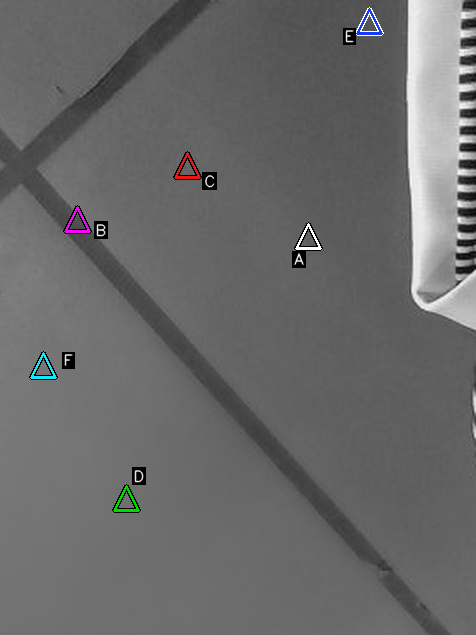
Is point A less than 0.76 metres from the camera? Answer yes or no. Yes.
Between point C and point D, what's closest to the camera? Point C.
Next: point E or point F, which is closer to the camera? Point E.
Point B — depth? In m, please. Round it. 0.37 metres.
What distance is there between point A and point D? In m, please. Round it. 0.17 metres.
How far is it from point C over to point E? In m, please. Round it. 0.10 metres.
